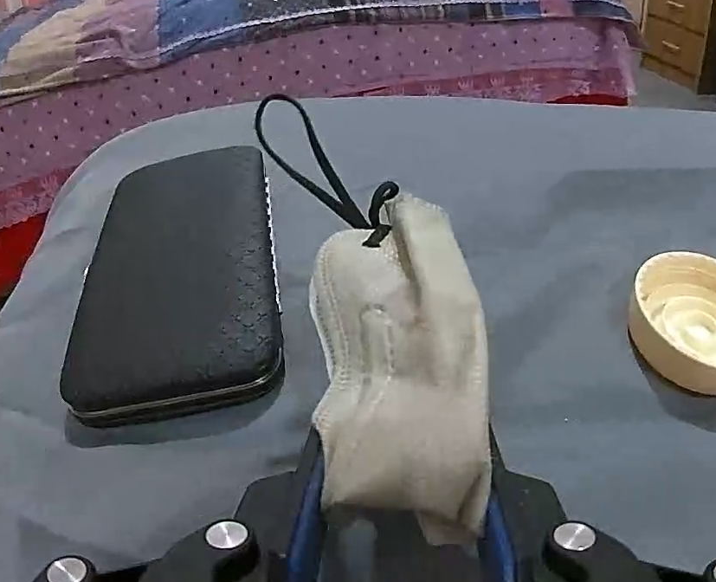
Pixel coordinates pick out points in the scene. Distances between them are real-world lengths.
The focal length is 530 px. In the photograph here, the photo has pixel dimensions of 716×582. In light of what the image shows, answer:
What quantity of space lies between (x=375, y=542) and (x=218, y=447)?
0.056 meters

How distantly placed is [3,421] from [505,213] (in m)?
0.226

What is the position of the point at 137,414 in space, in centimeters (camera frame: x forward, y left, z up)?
(16.2, 7.3, -4.0)

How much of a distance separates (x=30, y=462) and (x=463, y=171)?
227mm

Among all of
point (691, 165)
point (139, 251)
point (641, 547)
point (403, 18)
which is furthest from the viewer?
point (403, 18)

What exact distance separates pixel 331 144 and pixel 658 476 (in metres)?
0.234

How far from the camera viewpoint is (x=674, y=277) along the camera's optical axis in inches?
6.96

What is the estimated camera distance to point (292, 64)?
905mm

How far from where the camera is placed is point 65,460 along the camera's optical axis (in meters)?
0.154

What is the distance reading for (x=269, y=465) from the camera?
5.84 inches

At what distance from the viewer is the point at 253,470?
0.483ft

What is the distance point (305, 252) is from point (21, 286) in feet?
0.490

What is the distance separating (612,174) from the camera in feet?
0.790

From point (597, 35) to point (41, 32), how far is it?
3.938 feet

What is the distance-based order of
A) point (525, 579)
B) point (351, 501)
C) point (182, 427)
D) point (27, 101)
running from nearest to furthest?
point (525, 579) → point (351, 501) → point (182, 427) → point (27, 101)

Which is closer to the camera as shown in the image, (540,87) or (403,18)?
(403,18)

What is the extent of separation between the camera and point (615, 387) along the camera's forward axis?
0.527 ft

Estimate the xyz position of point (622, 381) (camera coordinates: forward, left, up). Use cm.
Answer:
(16.2, -8.9, -3.0)

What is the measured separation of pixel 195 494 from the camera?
143 mm

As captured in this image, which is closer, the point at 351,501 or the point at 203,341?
the point at 351,501

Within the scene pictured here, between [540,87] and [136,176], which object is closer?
[136,176]

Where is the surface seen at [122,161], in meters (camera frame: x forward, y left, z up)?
(0.298, 0.144, 0.079)

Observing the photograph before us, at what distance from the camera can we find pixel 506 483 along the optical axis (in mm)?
88
